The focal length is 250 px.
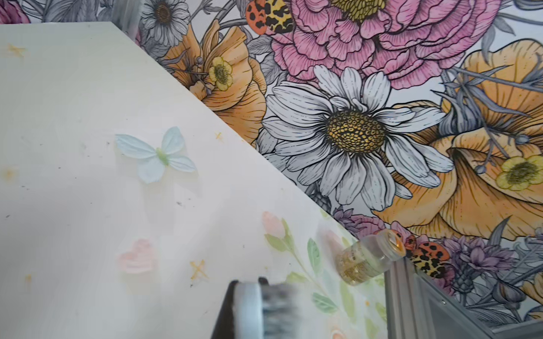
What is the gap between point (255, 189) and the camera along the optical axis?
42.8cm

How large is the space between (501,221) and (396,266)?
191mm

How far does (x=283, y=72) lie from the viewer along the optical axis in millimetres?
478

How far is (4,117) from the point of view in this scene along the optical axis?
250 mm

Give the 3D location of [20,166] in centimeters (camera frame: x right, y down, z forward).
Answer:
(-25.9, -0.3, 23.4)

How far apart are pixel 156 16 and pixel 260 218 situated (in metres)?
0.46

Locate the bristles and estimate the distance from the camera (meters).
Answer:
[277, 327], 0.072 meters

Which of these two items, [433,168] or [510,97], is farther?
[433,168]

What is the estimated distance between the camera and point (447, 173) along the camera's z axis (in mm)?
476

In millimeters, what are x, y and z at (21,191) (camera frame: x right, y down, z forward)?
(-245, 20, 224)

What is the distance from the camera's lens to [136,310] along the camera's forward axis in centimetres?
23.0

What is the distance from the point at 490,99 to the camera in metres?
0.41

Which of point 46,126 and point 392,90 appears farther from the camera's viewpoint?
point 392,90

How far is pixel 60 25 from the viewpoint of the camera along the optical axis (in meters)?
0.38

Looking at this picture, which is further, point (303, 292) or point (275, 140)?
point (275, 140)

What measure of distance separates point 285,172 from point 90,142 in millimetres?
389

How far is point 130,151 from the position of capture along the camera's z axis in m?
0.32

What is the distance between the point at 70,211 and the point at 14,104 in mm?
151
